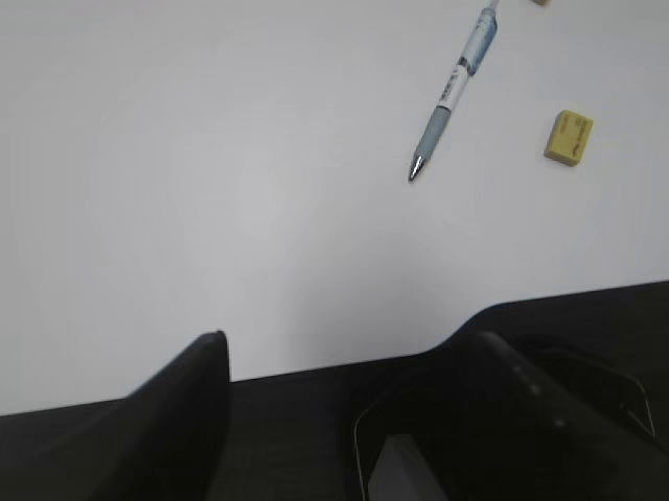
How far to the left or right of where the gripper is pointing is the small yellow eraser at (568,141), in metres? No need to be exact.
0.15 metres right
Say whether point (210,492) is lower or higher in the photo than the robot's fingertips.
lower
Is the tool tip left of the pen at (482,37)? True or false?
true
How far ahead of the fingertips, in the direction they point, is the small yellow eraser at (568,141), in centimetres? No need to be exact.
24 centimetres
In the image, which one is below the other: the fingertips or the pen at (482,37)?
the fingertips
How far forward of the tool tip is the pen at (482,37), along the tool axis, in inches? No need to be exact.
11 inches
